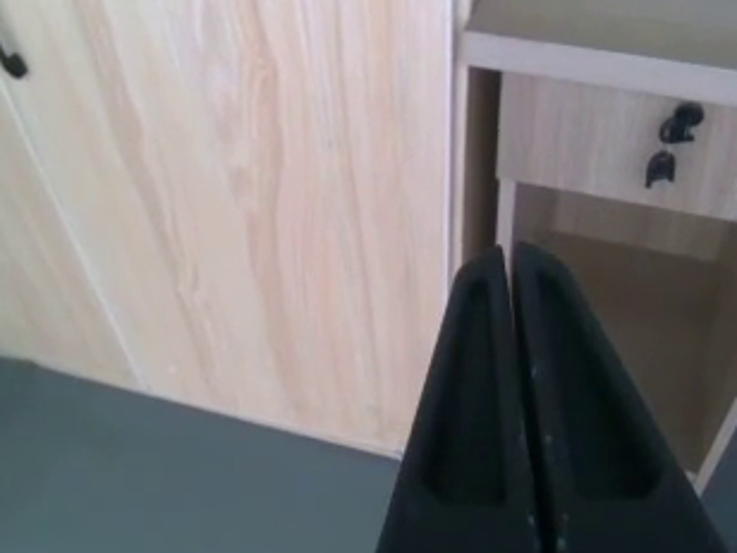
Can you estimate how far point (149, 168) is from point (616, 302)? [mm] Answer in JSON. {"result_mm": 672}
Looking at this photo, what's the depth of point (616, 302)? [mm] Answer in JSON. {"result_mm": 1097}
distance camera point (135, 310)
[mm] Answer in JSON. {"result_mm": 910}
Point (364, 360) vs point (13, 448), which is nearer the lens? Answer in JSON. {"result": "point (364, 360)"}
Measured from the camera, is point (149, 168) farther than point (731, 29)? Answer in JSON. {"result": true}
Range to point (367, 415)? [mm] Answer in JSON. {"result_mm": 947}
